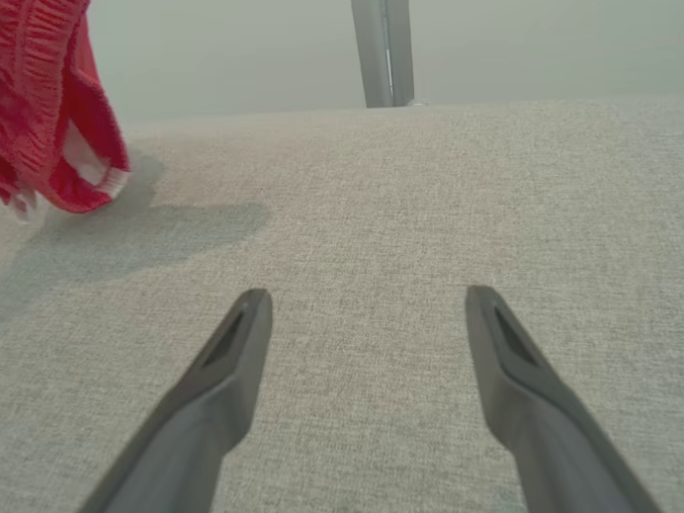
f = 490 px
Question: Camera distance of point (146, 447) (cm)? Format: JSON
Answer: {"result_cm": 6.8}

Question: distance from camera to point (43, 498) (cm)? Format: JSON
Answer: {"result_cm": 16.7}

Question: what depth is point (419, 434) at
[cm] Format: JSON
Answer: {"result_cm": 16.2}

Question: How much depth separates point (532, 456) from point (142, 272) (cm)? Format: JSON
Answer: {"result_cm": 17.7}

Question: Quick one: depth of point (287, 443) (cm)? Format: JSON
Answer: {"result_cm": 16.7}

